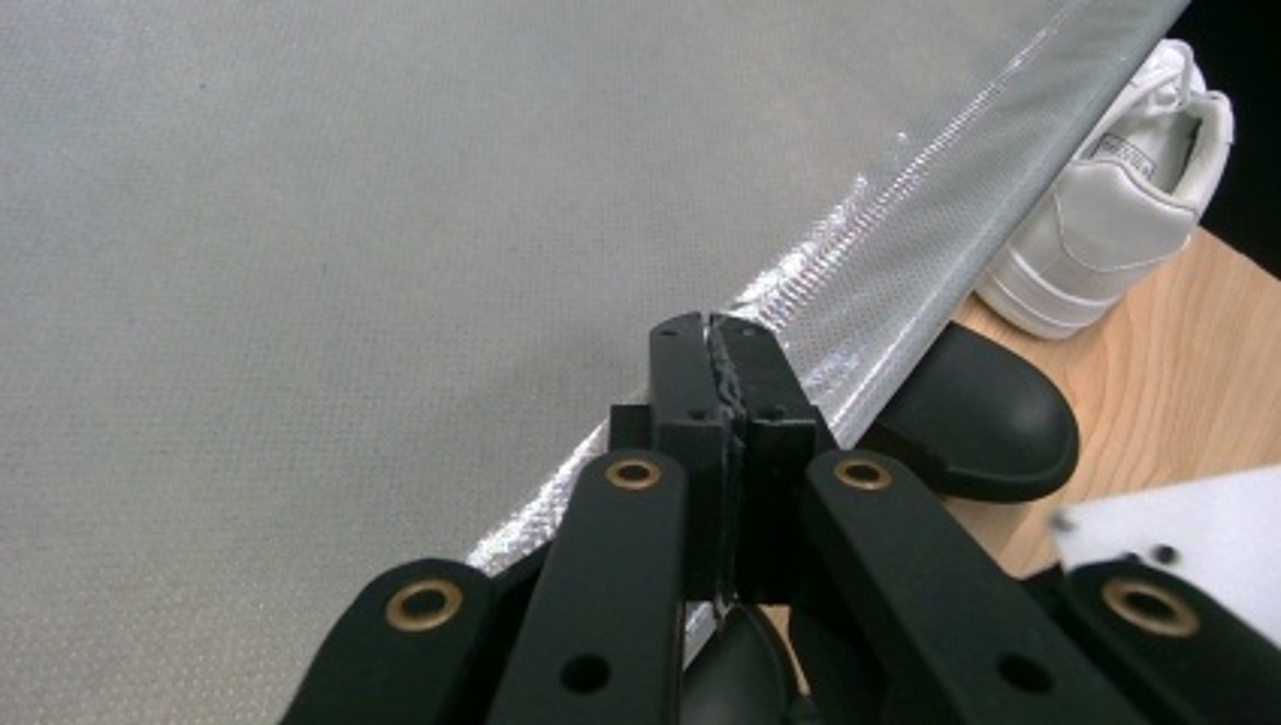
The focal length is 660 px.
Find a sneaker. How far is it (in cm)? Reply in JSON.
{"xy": [1113, 219], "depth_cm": 31.9}
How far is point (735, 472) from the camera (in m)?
0.083
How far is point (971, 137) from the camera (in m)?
0.163
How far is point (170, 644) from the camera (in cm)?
10.4
